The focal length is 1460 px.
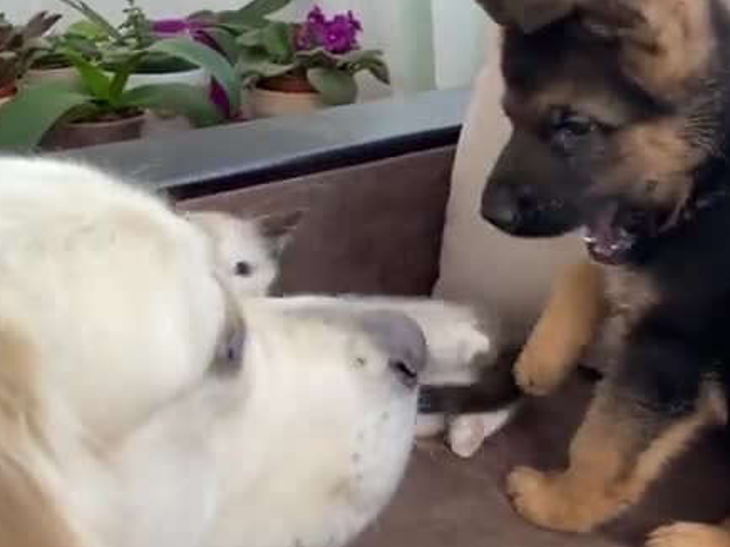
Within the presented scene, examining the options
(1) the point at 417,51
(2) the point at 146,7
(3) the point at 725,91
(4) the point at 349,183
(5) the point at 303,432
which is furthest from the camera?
(2) the point at 146,7

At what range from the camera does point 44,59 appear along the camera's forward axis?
110 inches

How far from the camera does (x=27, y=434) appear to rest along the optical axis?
0.76 meters

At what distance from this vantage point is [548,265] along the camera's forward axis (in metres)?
1.65

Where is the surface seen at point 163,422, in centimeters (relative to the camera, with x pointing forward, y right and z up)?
(93, -13, -9)

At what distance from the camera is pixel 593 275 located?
4.95 ft

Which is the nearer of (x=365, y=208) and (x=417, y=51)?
(x=365, y=208)

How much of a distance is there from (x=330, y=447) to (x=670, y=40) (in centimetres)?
48

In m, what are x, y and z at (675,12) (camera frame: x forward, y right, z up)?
(1.29, 0.28, 0.23)

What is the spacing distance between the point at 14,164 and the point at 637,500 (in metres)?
0.71

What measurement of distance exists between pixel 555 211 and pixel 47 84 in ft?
4.44

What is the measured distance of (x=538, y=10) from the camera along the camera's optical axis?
1293 mm

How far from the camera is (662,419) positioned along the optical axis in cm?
134

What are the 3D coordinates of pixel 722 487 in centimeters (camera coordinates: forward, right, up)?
(146, 36, -22)

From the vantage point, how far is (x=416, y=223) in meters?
1.77

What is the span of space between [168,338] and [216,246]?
422 millimetres

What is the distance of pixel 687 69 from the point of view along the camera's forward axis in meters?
1.30

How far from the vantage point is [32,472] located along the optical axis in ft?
2.45

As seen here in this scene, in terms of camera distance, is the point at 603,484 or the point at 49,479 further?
the point at 603,484

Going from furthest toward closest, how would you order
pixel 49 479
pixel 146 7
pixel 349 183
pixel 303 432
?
pixel 146 7 > pixel 349 183 > pixel 303 432 > pixel 49 479

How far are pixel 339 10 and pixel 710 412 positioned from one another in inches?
66.0

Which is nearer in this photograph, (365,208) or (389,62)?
(365,208)

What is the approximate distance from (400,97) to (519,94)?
59 centimetres
